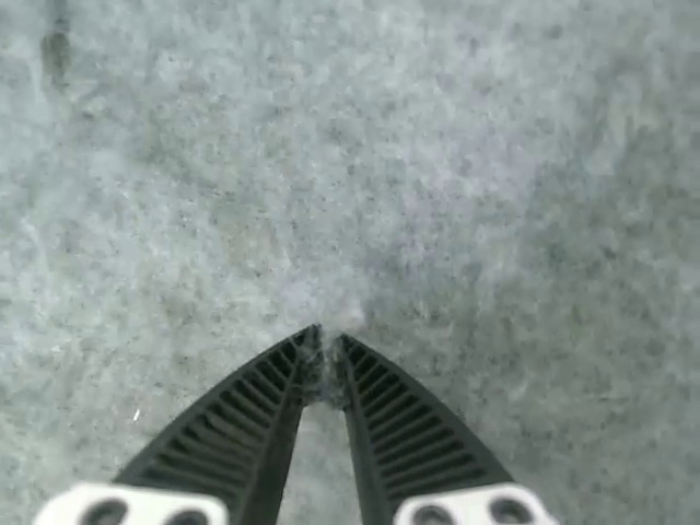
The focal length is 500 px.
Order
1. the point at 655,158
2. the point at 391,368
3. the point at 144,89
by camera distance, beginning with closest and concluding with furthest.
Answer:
the point at 391,368
the point at 655,158
the point at 144,89

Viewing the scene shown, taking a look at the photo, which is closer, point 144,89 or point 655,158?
point 655,158

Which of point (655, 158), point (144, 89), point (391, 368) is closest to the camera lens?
point (391, 368)

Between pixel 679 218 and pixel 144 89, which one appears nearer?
pixel 679 218

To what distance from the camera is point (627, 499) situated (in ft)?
0.41

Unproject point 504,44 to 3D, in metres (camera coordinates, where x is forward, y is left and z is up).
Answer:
(0.141, -0.045, 0.060)

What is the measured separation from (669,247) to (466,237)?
51 millimetres

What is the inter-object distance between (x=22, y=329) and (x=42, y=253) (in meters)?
0.02

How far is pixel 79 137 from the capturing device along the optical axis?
156mm

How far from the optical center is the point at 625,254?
0.13 metres

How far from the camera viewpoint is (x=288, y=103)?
0.486ft

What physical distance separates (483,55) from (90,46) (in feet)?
0.40

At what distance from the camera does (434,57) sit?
14.4 cm

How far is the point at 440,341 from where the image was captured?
13.5cm

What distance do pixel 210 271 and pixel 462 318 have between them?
0.240 ft

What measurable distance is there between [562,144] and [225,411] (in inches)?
4.33

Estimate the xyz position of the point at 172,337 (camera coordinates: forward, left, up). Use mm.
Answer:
(145, 51, -23)

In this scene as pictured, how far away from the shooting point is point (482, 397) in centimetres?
13.2

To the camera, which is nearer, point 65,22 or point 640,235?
point 640,235

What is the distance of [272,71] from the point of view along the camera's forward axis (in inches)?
5.88

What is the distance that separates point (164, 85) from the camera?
153 millimetres

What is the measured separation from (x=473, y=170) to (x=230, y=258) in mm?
74

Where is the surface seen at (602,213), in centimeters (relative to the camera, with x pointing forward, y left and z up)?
(13.3, -6.8, 1.2)
